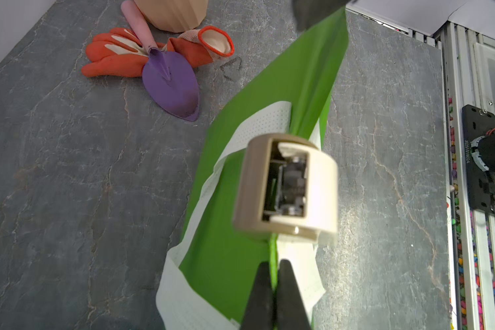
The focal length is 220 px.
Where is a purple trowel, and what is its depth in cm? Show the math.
Location: (169, 77)
Opposite edges: (128, 22), (197, 117)
Size in pixels = √((197 - 128)² + (117 - 22)²) = 117 px
Real size ≈ 18.2 cm
Distance = focal length · real size / size in pixels = 220 · 18.2 / 117 = 34.2 cm
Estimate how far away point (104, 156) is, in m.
0.29
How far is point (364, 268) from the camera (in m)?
0.31
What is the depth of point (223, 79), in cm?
36.5
